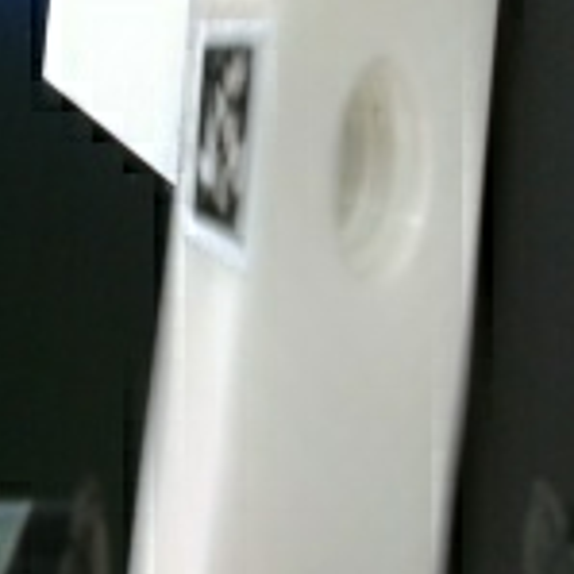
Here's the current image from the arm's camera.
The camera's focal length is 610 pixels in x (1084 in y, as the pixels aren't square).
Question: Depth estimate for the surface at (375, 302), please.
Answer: approximately 4.9 inches

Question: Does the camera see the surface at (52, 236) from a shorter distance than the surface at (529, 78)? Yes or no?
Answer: no

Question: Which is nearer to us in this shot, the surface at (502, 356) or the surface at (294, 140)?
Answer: the surface at (294, 140)

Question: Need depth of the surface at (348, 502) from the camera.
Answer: approximately 5.0 inches

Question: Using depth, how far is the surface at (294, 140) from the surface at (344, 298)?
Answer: approximately 0.9 inches

